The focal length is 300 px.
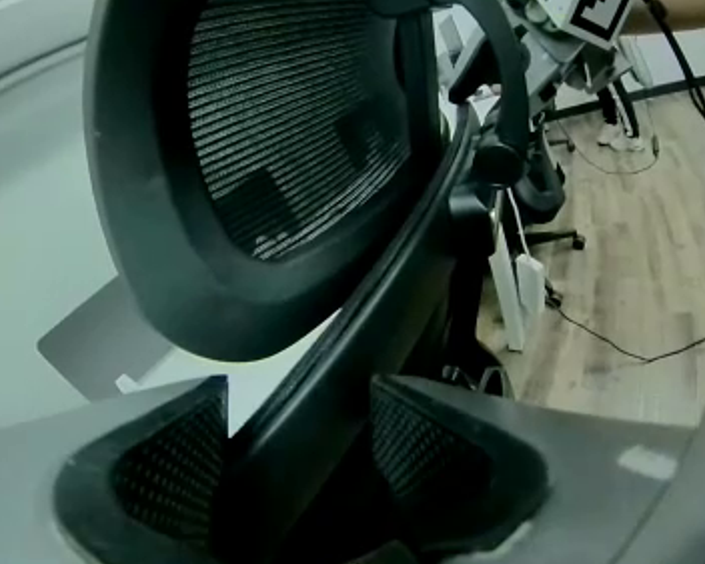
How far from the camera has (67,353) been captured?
0.50 meters

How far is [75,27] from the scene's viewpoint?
1.604ft

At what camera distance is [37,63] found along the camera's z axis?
46.3cm

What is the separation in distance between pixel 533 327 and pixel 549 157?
2.097ft

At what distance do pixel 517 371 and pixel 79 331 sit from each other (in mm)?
1339

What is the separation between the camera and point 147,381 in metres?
0.64

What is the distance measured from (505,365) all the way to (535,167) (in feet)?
2.36

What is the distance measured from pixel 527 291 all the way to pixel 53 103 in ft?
5.43

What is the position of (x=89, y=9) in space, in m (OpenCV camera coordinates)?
(-0.782, -0.839, 0.472)

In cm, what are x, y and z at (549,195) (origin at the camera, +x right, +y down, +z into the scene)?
(71.4, -28.5, 99.4)

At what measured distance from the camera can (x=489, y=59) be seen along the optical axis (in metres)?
0.27

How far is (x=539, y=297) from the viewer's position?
3.053ft

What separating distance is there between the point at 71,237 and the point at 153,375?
1.672 ft

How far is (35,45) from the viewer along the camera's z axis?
0.42 meters

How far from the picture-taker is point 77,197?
0.66 metres

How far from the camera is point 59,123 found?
57.9 centimetres

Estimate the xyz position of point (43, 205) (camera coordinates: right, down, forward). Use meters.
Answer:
(-0.905, -0.201, 0.587)
